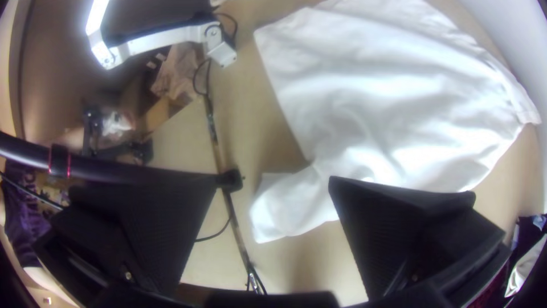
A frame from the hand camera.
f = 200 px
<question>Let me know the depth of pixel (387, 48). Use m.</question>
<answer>0.325 metres</answer>
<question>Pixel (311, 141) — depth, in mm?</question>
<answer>346 millimetres</answer>
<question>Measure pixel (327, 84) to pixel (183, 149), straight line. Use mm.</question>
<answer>399 millimetres</answer>
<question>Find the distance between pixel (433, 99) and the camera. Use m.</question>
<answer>0.267 metres</answer>
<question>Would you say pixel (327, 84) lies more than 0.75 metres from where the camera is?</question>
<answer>no</answer>
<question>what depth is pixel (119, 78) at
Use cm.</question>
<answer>176.8 centimetres</answer>
